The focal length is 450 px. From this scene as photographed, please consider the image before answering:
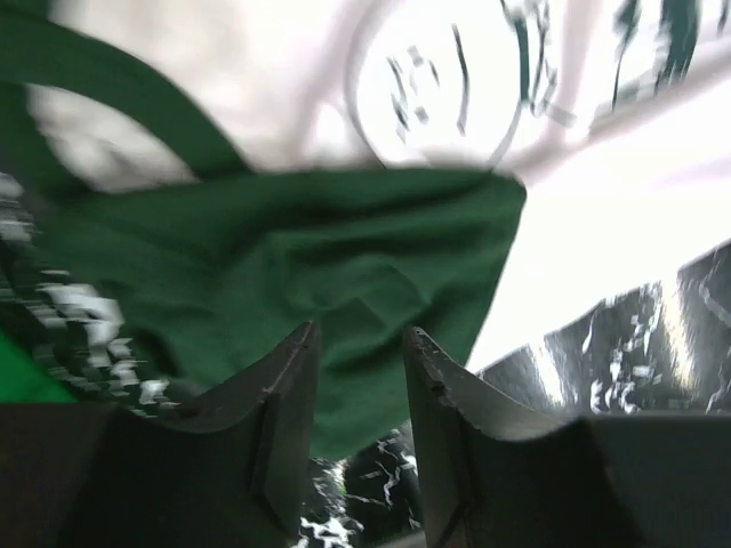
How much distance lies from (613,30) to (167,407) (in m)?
0.32

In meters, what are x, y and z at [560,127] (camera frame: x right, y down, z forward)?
(0.092, -0.072, 0.211)

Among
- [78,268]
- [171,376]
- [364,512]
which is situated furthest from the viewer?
[364,512]

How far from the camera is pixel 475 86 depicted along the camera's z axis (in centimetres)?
20.2

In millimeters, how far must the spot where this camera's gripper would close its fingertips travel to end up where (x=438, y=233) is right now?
84

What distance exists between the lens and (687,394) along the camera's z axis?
12.63 inches

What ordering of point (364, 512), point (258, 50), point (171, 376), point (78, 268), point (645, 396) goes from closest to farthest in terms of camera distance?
point (258, 50), point (78, 268), point (171, 376), point (645, 396), point (364, 512)

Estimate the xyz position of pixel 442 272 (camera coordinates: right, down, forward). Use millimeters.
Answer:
(38, -3, 223)

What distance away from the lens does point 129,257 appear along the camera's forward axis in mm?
207

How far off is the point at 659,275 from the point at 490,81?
0.516ft

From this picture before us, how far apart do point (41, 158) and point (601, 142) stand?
268mm

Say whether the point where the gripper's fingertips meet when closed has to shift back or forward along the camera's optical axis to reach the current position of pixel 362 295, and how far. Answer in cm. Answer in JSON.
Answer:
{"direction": "forward", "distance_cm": 7.9}

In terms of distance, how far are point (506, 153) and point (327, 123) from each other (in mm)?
88

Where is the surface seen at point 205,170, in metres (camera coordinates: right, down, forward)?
(-0.076, -0.050, 0.208)

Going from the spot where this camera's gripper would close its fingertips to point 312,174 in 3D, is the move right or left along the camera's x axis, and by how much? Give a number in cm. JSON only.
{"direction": "left", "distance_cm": 2.4}

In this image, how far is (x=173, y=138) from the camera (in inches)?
7.93

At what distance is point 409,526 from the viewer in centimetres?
37.0

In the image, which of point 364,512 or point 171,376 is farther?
point 364,512

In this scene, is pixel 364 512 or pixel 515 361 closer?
pixel 515 361

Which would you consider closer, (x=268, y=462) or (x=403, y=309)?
(x=268, y=462)

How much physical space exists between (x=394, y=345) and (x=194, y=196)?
0.425 feet

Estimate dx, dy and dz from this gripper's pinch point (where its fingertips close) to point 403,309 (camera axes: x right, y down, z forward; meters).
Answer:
(0.021, -0.003, 0.085)

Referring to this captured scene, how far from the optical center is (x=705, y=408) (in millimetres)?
330

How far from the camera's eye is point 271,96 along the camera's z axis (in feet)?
0.65

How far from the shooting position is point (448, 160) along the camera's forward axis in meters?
0.22

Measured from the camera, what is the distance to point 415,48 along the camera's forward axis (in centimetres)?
19.3

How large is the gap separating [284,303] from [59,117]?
0.13m
